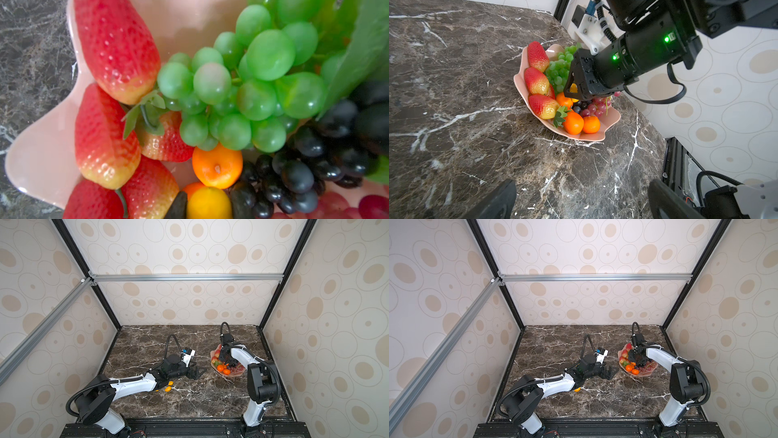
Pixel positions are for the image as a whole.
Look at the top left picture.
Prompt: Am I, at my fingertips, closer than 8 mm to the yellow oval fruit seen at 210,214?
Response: No

